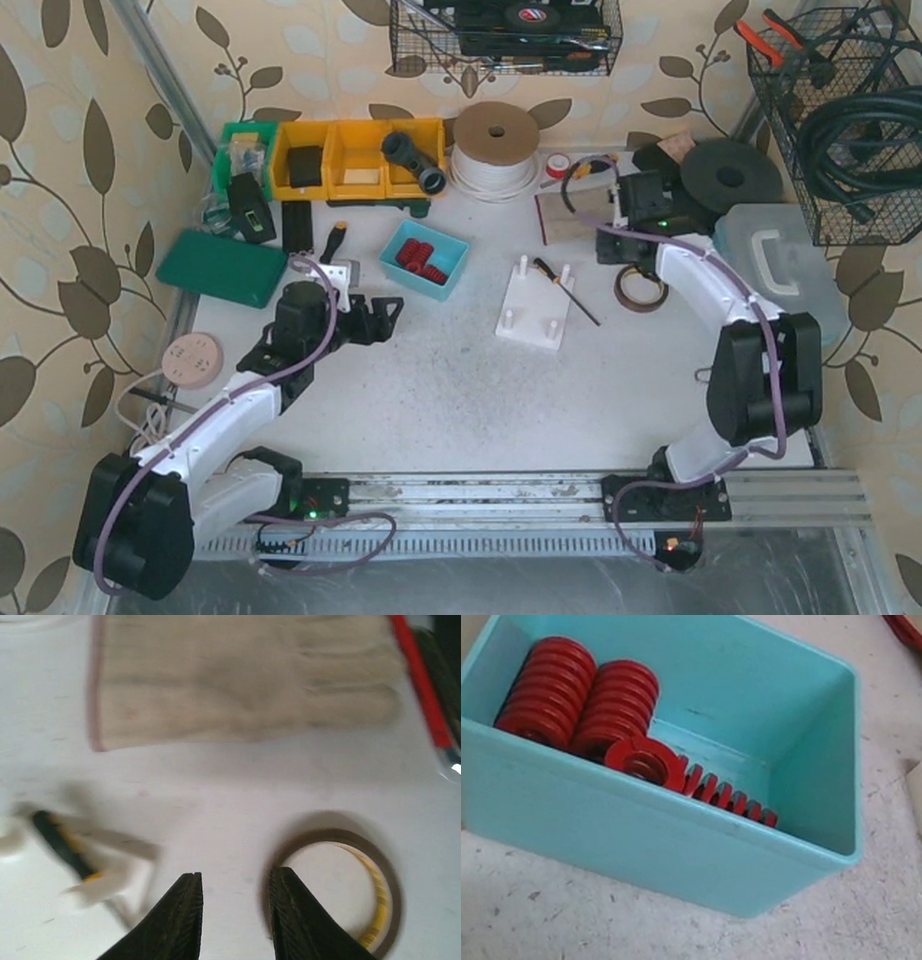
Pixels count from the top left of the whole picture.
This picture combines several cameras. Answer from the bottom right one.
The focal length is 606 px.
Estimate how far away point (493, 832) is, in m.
0.227
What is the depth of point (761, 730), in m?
0.295
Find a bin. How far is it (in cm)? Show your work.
Position in the image: (639, 834)
Edges: (466, 657), (862, 840)
Apparent size = sqrt((862 - 466)^2 + (840 - 657)^2) = 436 px
True size ≈ 14.2 cm
Depth = focal length * true size / apparent size = 606 * 14.2 / 436 = 19.7 cm
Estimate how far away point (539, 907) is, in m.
0.230
